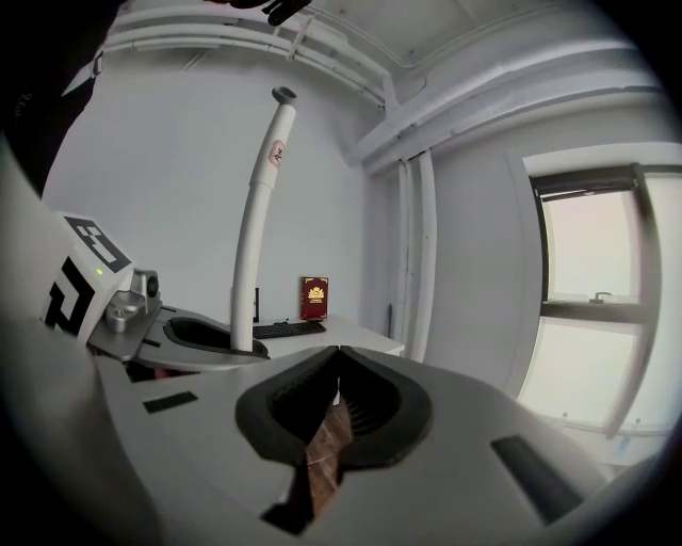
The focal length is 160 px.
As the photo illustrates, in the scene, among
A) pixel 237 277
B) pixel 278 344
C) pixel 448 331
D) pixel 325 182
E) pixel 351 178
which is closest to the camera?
pixel 237 277

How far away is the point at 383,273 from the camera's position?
142.0cm

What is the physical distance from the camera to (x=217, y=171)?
0.738 metres

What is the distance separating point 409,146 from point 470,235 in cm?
73.5

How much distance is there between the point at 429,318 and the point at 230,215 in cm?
135.5

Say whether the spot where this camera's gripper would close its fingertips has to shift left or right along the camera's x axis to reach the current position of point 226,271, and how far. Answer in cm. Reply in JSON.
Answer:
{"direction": "left", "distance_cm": 63.6}

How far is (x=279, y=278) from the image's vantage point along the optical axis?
37.76 inches

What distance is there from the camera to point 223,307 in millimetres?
783

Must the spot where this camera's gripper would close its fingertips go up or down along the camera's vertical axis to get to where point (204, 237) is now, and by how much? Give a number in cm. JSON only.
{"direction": "up", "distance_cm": 23.4}

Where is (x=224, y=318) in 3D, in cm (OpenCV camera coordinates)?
(-66.3, 27.7, 78.4)

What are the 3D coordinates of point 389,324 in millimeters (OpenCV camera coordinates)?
(453, 509, 1417)

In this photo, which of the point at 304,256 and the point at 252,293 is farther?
the point at 304,256

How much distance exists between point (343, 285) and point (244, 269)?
1.096 m

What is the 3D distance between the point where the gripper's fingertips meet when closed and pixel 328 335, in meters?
0.718

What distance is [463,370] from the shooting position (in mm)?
820

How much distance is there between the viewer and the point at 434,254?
926 mm

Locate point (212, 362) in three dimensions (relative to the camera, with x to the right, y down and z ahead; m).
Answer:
(-0.082, 0.059, 0.079)

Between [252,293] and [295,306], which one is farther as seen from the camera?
[295,306]

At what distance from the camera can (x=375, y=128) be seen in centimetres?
88.3

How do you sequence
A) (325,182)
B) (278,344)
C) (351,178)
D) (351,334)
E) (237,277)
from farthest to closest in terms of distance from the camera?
(351,178)
(325,182)
(351,334)
(278,344)
(237,277)

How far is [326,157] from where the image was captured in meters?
1.118

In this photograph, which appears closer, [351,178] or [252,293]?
[252,293]

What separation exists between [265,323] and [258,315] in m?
0.078

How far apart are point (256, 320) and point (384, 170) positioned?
1531 millimetres

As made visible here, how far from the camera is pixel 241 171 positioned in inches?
31.99

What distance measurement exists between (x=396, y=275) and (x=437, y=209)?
645 millimetres

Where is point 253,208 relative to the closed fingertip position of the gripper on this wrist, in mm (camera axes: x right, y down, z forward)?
(-64, -103, 10)
